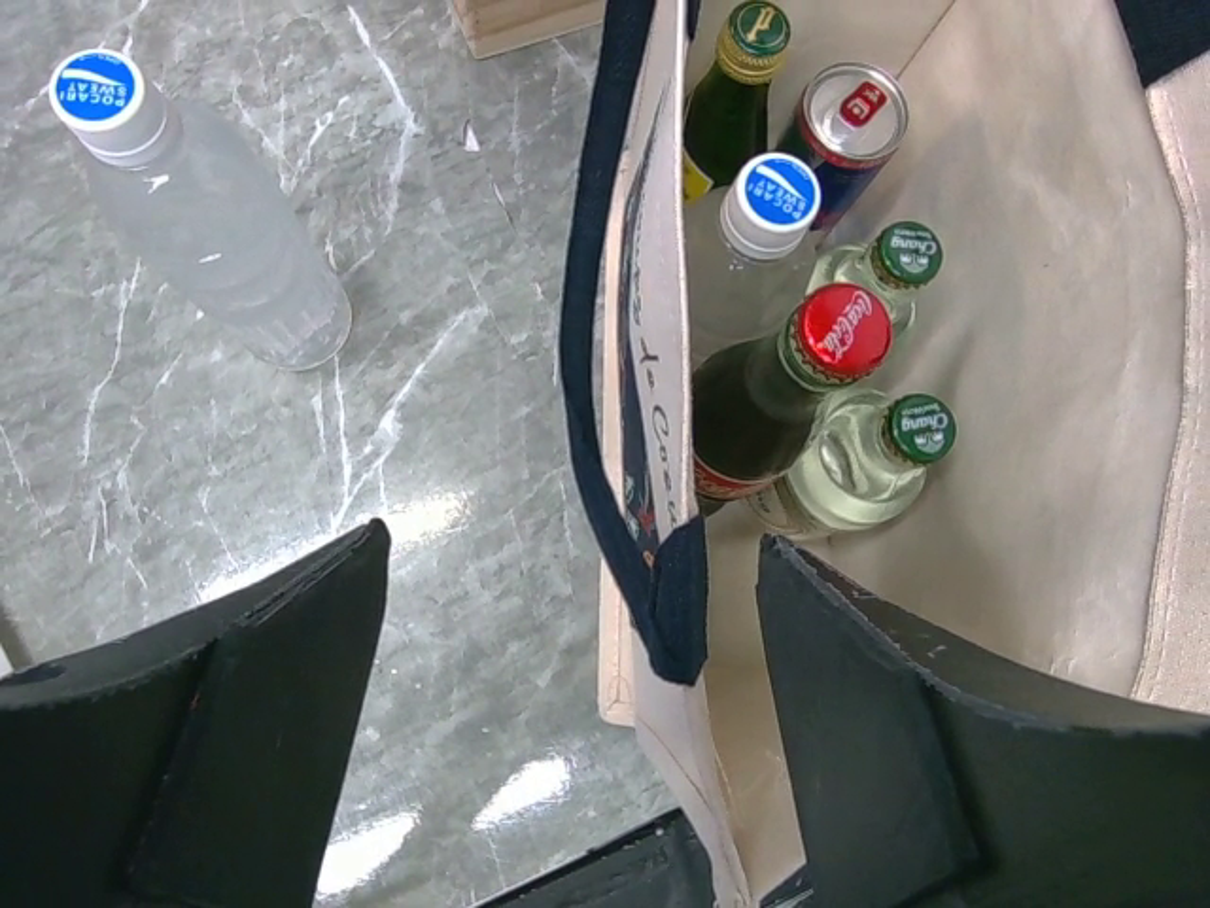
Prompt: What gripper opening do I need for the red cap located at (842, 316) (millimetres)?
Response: About 26mm.

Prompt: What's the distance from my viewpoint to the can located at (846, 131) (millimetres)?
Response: About 341mm.

